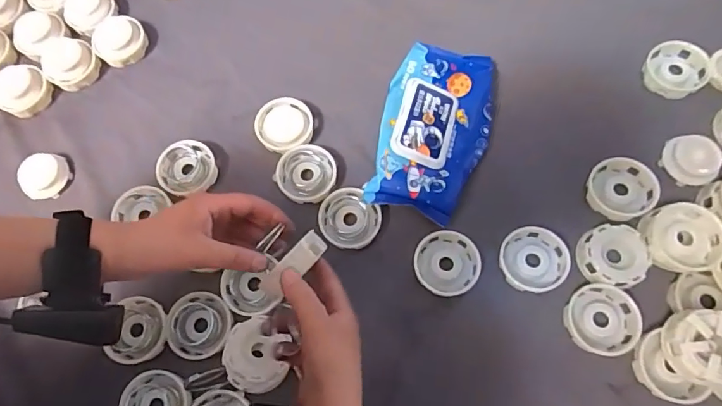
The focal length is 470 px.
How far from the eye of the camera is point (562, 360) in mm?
431

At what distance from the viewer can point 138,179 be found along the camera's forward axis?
19.51 inches

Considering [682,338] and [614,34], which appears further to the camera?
[614,34]

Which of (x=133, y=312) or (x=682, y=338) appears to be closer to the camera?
(x=682, y=338)

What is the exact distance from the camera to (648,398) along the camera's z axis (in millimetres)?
411

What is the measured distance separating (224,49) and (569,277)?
0.466m

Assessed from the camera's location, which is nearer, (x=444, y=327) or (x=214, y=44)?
(x=444, y=327)

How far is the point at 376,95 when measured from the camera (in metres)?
0.536

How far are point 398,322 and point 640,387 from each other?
218 mm

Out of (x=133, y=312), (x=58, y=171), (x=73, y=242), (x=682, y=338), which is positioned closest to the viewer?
(x=73, y=242)

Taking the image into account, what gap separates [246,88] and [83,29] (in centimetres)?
21.0

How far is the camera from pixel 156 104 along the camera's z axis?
53.2 centimetres

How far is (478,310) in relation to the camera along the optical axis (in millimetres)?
451

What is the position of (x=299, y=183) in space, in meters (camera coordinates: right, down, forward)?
(-0.065, -0.021, 0.491)

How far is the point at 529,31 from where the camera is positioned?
1.902ft

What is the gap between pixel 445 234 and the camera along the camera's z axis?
462 millimetres

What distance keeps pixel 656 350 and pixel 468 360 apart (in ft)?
0.528

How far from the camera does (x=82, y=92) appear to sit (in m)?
0.541

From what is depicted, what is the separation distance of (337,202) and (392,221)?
0.059 m

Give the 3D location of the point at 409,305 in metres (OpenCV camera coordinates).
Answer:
(0.047, 0.101, 0.459)

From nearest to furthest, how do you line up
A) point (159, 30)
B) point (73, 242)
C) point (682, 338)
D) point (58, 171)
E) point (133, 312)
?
point (73, 242)
point (682, 338)
point (133, 312)
point (58, 171)
point (159, 30)

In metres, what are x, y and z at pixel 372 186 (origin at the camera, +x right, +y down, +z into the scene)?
(0.011, -0.016, 0.463)

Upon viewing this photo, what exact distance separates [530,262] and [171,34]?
490mm
